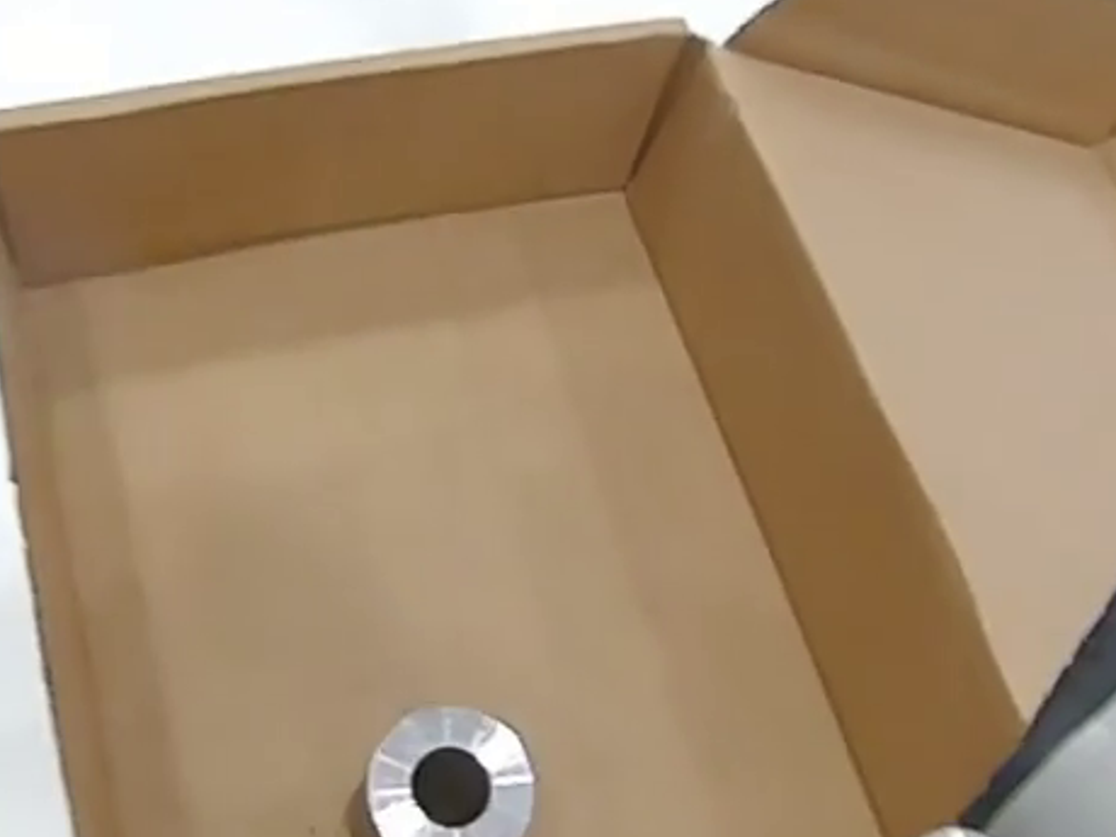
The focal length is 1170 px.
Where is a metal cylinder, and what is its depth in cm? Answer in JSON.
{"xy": [447, 796], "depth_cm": 26.0}
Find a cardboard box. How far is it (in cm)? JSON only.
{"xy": [738, 413], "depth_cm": 34.6}
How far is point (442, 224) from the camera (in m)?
0.378
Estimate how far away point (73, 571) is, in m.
0.319
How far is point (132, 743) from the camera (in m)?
0.304
